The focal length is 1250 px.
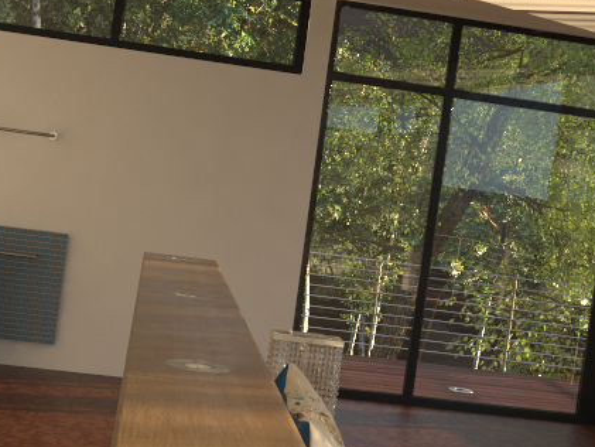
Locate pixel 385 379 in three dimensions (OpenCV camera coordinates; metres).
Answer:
(0.56, 1.00, 7.96)

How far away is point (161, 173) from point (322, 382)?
3610 millimetres

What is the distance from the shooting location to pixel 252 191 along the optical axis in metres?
7.69

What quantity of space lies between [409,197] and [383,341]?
93 centimetres

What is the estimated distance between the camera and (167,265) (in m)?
4.85

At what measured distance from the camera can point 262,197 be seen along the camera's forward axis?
770cm

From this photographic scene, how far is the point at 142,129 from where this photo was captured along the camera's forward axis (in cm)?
759

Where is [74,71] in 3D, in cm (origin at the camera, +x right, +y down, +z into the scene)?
(-134, -91, 753)

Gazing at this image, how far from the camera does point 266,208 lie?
770 centimetres

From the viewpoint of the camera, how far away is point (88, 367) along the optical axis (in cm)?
765

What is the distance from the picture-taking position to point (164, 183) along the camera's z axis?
763cm

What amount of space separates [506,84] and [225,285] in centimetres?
403

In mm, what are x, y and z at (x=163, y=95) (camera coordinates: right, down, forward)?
(-812, -776, 7597)

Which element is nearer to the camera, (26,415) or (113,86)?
(26,415)

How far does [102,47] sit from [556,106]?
2.88 meters

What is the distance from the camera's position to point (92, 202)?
7590mm

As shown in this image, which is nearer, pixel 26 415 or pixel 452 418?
pixel 26 415

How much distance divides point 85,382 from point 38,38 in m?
2.06

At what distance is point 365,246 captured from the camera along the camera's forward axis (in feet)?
25.9

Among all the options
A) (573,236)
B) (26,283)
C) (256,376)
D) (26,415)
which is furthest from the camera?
(573,236)

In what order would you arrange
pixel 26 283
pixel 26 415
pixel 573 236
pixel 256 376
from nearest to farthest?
1. pixel 256 376
2. pixel 26 415
3. pixel 26 283
4. pixel 573 236

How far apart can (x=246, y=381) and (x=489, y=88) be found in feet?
18.6

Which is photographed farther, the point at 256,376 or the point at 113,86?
the point at 113,86
